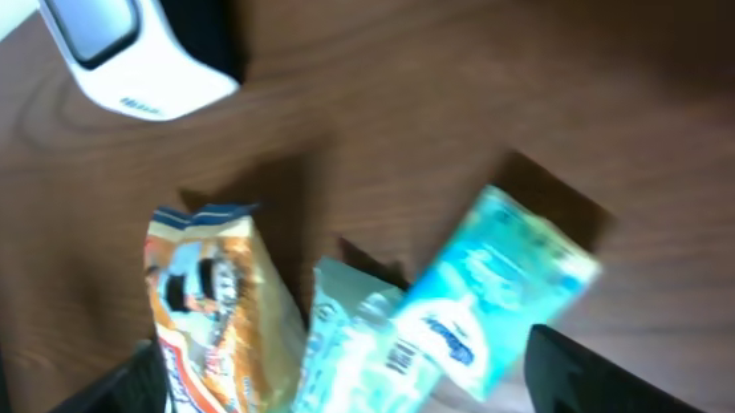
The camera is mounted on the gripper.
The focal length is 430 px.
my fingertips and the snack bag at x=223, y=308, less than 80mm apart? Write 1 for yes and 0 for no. 0
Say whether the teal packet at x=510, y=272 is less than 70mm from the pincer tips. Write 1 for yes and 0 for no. 0
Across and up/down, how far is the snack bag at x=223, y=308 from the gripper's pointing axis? left: 52mm / down: 56mm
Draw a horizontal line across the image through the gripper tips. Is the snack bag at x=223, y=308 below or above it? above
